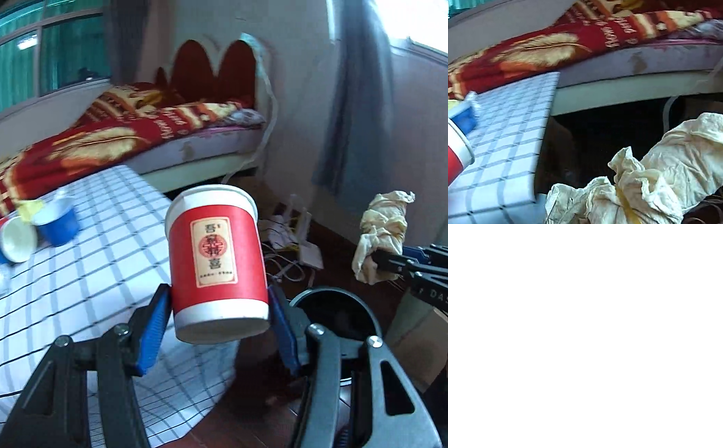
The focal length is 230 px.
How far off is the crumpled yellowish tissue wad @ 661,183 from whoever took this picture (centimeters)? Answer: 8.5 centimetres
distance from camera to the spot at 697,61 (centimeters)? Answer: 77.1 centimetres
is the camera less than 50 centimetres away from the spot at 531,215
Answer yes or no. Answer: Yes
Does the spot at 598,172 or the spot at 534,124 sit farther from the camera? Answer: The spot at 598,172
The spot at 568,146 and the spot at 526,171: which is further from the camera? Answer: The spot at 568,146
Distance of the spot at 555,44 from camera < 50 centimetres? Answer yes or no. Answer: No
